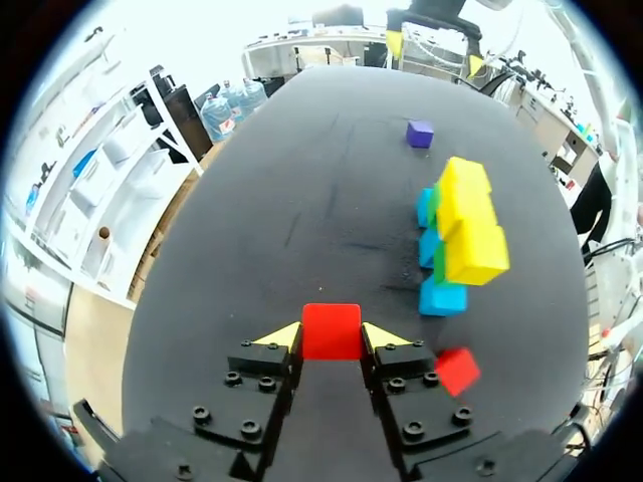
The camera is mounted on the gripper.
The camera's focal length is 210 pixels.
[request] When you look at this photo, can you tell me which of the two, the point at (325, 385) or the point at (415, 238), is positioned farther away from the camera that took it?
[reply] point at (415, 238)
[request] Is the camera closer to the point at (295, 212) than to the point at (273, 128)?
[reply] yep
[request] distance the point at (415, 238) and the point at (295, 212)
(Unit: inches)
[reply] 5.2
